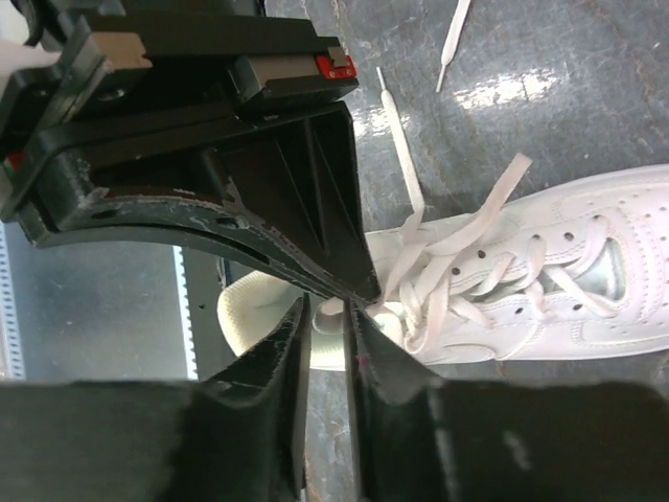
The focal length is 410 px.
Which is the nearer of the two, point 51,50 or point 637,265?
point 51,50

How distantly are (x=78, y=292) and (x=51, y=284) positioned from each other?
0.198ft

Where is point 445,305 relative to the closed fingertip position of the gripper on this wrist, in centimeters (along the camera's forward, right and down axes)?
(2.6, 5.0, 0.2)

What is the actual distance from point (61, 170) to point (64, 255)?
1.651 ft

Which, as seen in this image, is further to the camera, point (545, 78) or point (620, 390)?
point (545, 78)

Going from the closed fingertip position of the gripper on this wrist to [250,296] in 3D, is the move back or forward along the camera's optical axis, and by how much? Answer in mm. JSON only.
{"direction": "forward", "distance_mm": 82}

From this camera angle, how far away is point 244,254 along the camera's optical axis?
0.468 ft

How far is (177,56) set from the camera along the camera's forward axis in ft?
0.285

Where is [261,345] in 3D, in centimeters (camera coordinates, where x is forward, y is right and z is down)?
(10.0, -1.7, 2.3)

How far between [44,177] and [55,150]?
0.012 metres

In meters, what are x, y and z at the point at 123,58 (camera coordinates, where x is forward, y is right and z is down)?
(0.074, -0.038, -0.036)

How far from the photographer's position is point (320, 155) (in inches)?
6.12

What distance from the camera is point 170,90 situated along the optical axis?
0.328 feet

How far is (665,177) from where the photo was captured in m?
0.186

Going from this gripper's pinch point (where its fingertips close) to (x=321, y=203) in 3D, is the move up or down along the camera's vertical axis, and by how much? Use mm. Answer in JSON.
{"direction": "up", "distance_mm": 38}

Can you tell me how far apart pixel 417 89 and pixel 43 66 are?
24.0cm

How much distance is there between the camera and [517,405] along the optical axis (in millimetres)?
33

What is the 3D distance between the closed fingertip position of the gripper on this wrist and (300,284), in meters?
0.019

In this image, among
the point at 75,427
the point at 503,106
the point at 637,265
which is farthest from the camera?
the point at 503,106

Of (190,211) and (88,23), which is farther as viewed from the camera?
(190,211)

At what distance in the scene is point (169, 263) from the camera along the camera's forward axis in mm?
411

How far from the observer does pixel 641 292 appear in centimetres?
17.5

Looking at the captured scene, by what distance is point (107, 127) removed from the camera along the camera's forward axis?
86 mm

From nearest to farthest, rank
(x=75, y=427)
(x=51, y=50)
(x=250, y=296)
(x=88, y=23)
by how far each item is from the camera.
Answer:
1. (x=75, y=427)
2. (x=88, y=23)
3. (x=51, y=50)
4. (x=250, y=296)

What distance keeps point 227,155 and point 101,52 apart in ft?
0.177

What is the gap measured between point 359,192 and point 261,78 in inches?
2.60

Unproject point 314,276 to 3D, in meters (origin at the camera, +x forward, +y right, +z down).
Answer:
(0.151, -0.007, 0.009)
